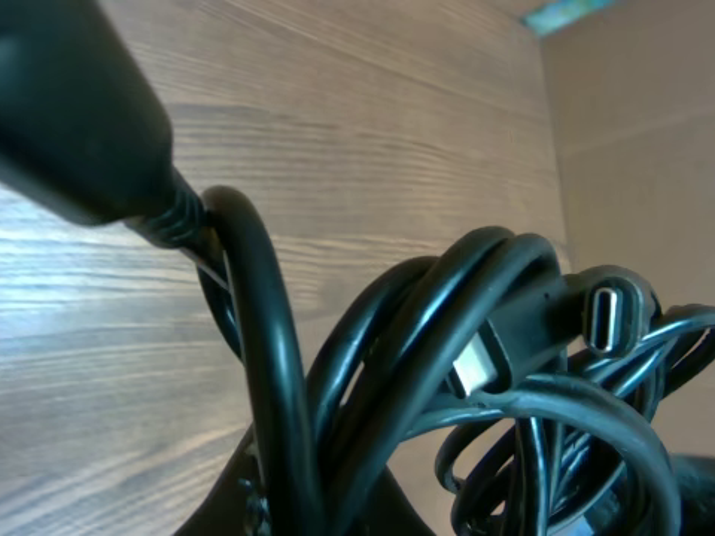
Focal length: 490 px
Query: From where this photo was taken, how far away is point (674, 34)?
Result: 73.2 cm
Query: Roughly how far is point (93, 179) from point (608, 34) in the actual scene?
Result: 93.2 cm
Query: Point (450, 140) and point (638, 145): which of them is farther from the lens?
Result: point (638, 145)
Query: closest to cam between point (148, 246) and point (318, 396)?
Result: point (318, 396)
